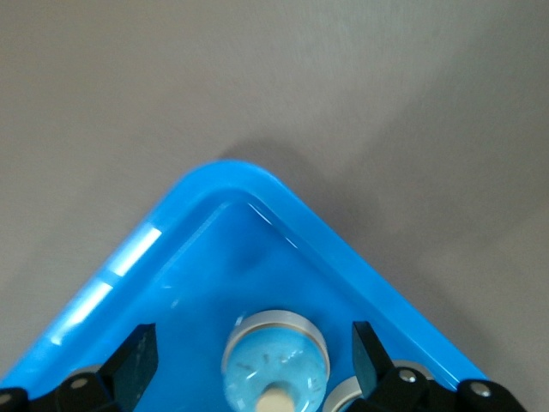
distance the surface at (x=405, y=100) and the surface at (x=434, y=159)
a) 0.04 m
b) 0.06 m
-> a
Between the surface at (x=522, y=187) and the surface at (x=494, y=291), how far is it?
a) 0.04 m
b) 0.12 m
c) 0.07 m
-> c
Estimate the distance from the camera to the surface at (x=494, y=291).
a) 1.20 m
b) 0.20 m
c) 0.37 m
d) 0.66 m
-> b
Determine whether the surface at (x=405, y=100) is located at a distance greater than 0.11 m from the camera.
a) No
b) Yes
-> b
Work out how far the surface at (x=522, y=187) is from the camera's viewpoint.
a) 0.19 m
b) 0.38 m
-> a
How much is the distance from the surface at (x=401, y=253) to the surface at (x=226, y=63)?
a) 0.15 m
b) 0.09 m
-> a
How far is the surface at (x=309, y=287) from me, looking through this camera?
a) 0.11 m
b) 0.06 m
c) 0.20 m
-> c
Checking: how far is the surface at (x=434, y=159) from my camera right now?
a) 0.31 m
b) 0.86 m
c) 0.52 m
d) 0.19 m
-> d
